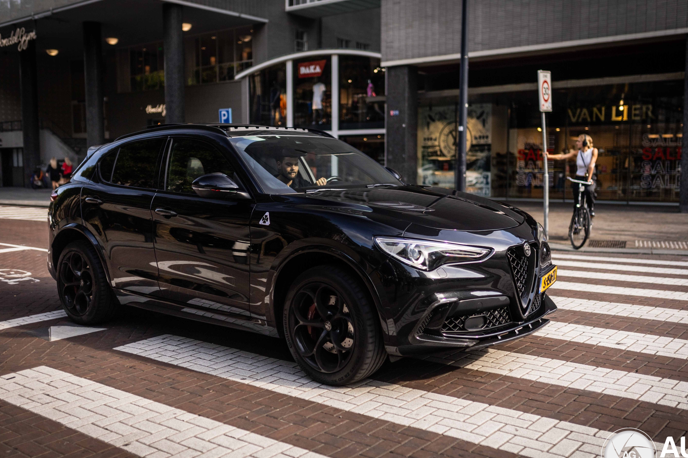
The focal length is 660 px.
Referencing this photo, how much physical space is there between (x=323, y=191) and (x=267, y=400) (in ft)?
5.20

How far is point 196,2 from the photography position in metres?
30.2

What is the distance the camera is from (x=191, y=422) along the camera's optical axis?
384 centimetres

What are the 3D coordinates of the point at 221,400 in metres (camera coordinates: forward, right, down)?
(4.20, -0.77, 1.09)

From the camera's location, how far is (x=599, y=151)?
2253 centimetres

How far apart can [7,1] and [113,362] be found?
117 ft

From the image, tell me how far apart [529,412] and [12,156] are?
47.9 metres

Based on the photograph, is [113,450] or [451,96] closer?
[113,450]

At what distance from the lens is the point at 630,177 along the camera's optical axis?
2171 centimetres

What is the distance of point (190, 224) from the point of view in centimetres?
510

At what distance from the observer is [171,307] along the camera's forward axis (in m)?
5.39

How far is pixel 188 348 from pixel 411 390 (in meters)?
2.07

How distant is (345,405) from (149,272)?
7.43 feet

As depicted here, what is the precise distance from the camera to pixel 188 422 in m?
3.85

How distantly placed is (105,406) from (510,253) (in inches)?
108

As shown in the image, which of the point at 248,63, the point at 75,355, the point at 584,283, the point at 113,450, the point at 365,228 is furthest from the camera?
the point at 248,63

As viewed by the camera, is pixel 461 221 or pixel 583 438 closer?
pixel 583 438

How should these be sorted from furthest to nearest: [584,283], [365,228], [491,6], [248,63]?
1. [248,63]
2. [491,6]
3. [584,283]
4. [365,228]

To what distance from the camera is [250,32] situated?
3410 cm

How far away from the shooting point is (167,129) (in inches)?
225

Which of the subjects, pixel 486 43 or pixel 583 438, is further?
pixel 486 43

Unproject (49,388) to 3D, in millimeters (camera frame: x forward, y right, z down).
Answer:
(4522, -1998, 1086)

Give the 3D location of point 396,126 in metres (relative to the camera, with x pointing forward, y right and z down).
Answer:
(23.59, 1.89, -3.65)
